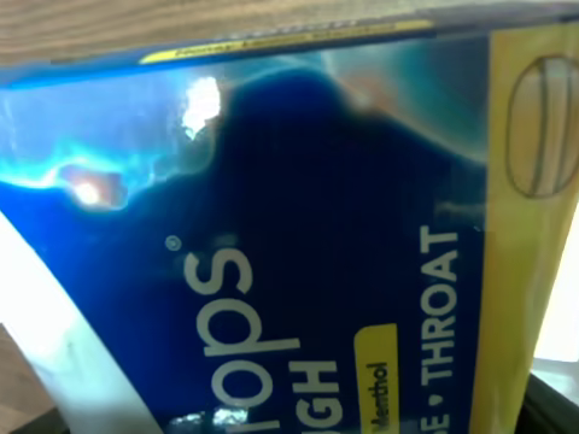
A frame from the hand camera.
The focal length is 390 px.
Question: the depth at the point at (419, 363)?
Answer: about 5.0 cm

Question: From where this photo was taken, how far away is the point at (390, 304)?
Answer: about 4.8 cm

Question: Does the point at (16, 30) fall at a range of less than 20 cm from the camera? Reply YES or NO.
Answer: NO

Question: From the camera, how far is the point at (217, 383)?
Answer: about 5.3 cm

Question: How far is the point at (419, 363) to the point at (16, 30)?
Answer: about 39.0 cm

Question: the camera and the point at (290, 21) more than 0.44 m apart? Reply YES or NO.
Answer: NO

